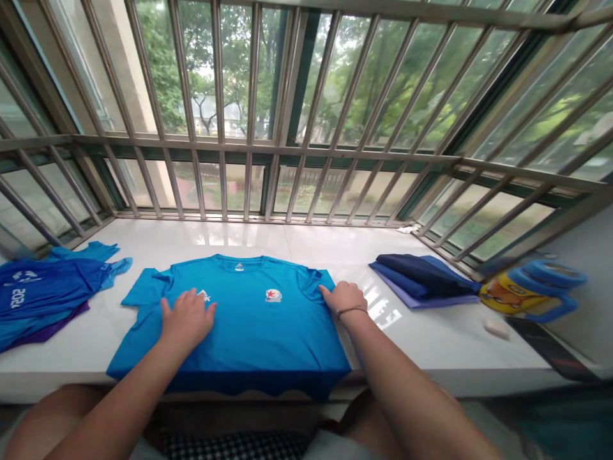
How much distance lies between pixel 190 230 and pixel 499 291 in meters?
1.14

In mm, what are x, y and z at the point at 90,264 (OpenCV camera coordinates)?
(-669, 147, 489)

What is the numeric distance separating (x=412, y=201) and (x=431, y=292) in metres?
0.61

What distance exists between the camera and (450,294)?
2.403 feet

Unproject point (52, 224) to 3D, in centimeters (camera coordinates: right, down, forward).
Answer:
(-203.8, -5.6, 117.6)

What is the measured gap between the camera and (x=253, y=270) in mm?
658

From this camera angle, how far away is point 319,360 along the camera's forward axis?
45.9 centimetres

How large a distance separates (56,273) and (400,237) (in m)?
1.32

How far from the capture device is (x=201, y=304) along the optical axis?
433 mm

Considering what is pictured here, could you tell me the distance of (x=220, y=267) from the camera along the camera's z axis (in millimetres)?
632

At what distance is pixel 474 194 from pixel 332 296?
73.9cm

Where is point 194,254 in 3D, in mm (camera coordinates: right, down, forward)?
(-594, 176, 958)

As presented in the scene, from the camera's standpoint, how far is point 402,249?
3.409 ft

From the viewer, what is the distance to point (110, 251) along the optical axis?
0.56m

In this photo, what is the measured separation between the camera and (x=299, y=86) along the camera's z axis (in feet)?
2.00

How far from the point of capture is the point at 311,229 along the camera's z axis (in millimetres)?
1050
